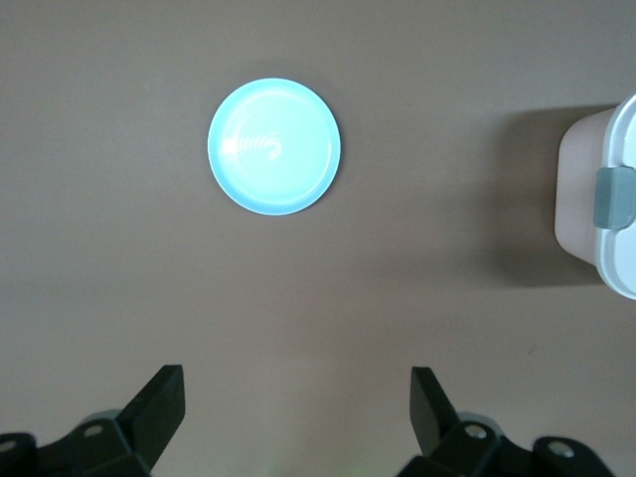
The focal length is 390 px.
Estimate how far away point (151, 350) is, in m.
0.622
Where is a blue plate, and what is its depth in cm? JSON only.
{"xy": [274, 138], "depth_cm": 54.0}
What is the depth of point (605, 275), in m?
0.427
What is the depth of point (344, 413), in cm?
63.6
